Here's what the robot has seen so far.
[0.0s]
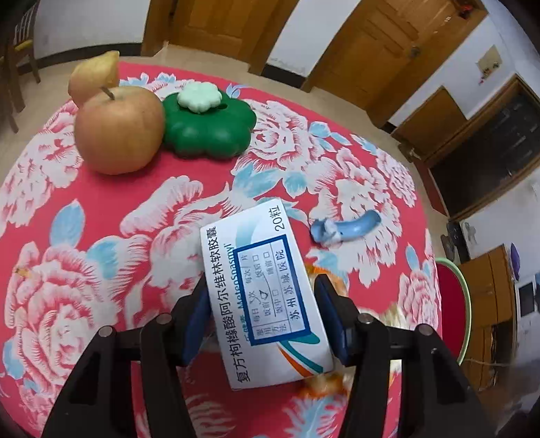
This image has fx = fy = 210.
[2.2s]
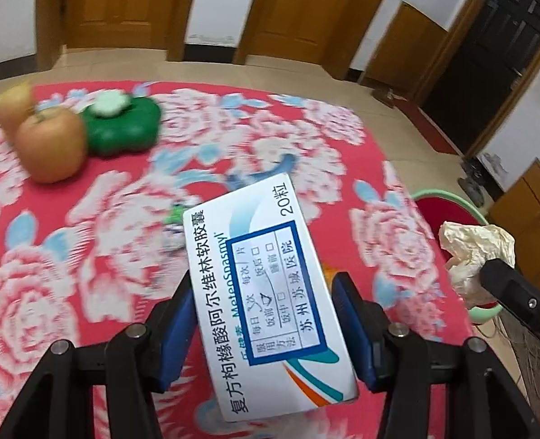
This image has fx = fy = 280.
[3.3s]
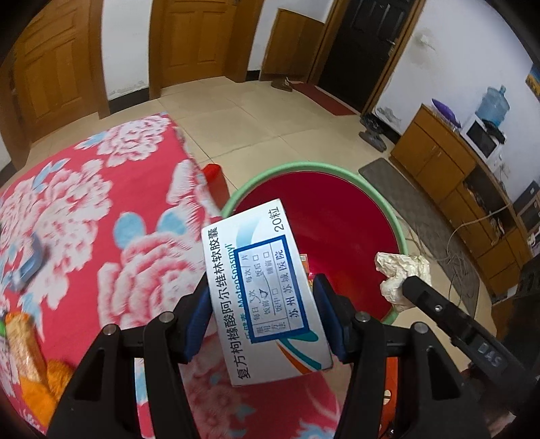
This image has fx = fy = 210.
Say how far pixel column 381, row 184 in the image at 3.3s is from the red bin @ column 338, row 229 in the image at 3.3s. about 44.0 inches
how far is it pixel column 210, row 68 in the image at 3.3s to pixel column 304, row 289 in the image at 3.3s about 89.7 inches
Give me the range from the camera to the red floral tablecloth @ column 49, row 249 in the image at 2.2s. about 6.4 inches
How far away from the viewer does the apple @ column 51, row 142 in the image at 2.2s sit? about 6.4 inches
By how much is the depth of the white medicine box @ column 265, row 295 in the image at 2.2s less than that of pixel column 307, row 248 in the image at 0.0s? 3.1 inches
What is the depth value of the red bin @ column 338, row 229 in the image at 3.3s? about 13.6 inches
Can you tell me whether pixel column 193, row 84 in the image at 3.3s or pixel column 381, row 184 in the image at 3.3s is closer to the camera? pixel column 381, row 184 in the image at 3.3s
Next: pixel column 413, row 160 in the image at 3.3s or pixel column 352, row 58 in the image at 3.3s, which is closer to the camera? pixel column 413, row 160 in the image at 3.3s
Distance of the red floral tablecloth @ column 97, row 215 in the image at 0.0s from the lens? about 4.5 inches
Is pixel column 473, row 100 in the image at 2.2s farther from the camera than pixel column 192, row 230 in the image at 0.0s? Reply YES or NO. YES
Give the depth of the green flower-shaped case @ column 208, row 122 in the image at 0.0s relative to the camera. about 6.2 inches
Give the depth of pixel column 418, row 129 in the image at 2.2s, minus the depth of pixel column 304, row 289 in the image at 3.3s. 75.7 inches
